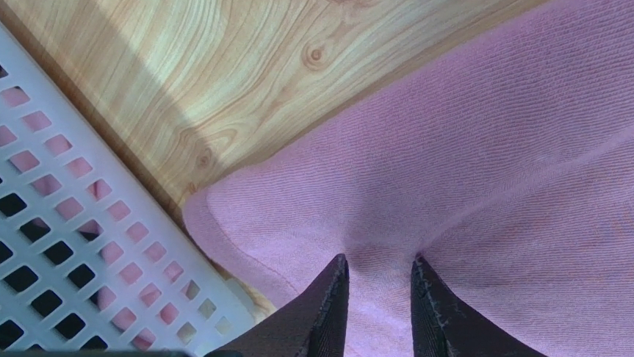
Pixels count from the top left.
Operator: Range to point (40, 252)? Use a full sentence.
Robot: Point (40, 252) lies at roughly 0.166 meters from the camera.
Operator: Camera-to-point (413, 182) range? Use a full sentence.
Robot: The scene depth at point (413, 182) is 0.120 meters.
Operator: Estimate the distance from the camera to point (88, 298). Use a full sentence.
Robot: The distance between the lens and point (88, 298) is 0.170 meters.
Operator: is point (29, 258) nearer to camera compared to point (540, 92)
Robot: No
Operator: Need the farther of point (140, 197) and point (433, 294) from the camera. Use a full sentence.
Robot: Between point (140, 197) and point (433, 294), the more distant from the lens is point (140, 197).
